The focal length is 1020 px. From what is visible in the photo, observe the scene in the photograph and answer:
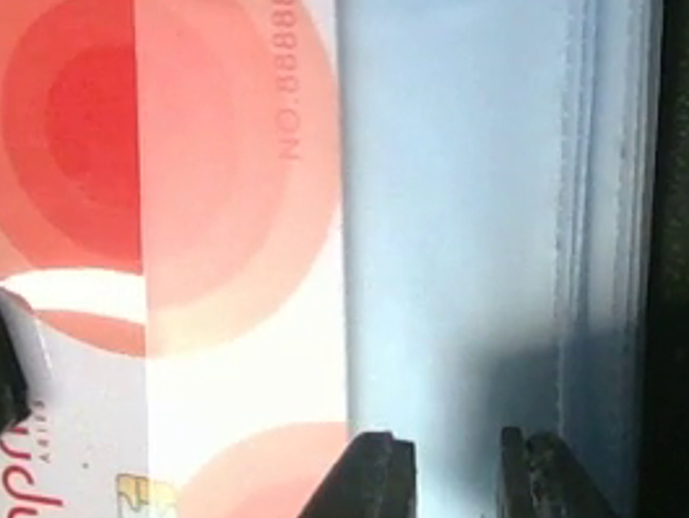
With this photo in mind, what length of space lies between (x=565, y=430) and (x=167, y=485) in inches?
2.16

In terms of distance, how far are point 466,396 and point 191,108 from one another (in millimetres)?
42

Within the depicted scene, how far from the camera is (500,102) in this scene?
0.286 feet

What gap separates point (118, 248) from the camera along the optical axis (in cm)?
11.9

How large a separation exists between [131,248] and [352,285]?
0.096ft

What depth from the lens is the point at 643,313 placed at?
8.6 centimetres

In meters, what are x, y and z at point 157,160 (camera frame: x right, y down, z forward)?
(-0.020, -0.011, 0.113)

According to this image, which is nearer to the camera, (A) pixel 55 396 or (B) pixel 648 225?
(B) pixel 648 225

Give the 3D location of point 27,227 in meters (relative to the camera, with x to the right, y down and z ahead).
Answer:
(-0.037, -0.004, 0.123)

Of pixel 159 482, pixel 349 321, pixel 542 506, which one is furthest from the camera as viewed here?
pixel 159 482

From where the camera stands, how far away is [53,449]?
0.133 meters

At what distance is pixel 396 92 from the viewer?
9.5 cm

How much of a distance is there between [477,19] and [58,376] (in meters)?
0.071

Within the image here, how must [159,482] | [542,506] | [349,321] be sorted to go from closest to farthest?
[542,506] → [349,321] → [159,482]

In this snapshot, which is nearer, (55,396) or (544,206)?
(544,206)

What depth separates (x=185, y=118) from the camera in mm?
109

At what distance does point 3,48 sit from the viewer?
11.7 cm

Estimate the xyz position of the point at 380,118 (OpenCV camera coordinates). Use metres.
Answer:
(0.004, -0.014, 0.097)

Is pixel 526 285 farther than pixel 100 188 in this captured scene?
No

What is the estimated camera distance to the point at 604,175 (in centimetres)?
8.2

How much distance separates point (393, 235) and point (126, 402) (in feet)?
0.148

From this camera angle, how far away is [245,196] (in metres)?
0.108

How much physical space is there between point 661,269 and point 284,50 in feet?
0.139
